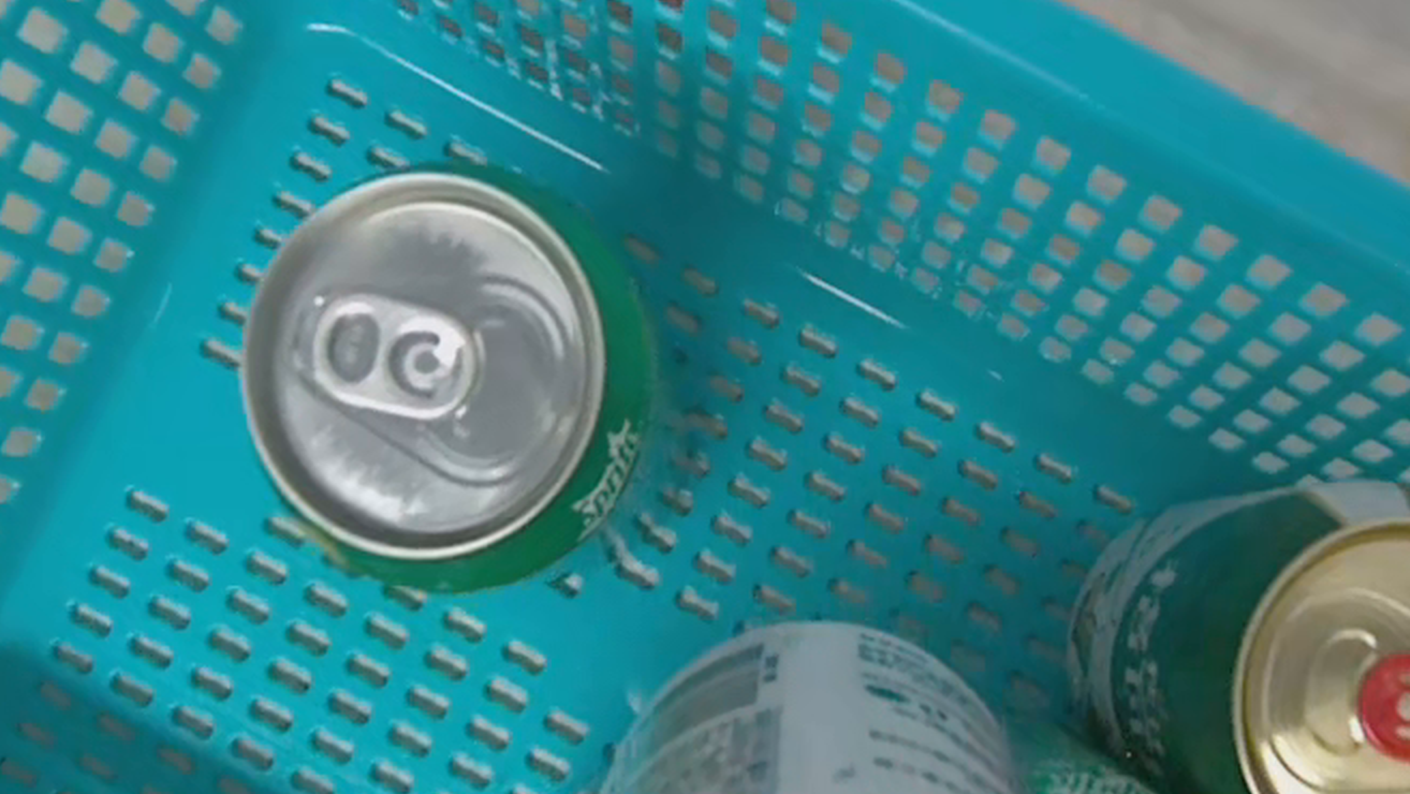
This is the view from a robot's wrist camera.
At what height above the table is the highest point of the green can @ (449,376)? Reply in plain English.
It reaches 11.8 cm.

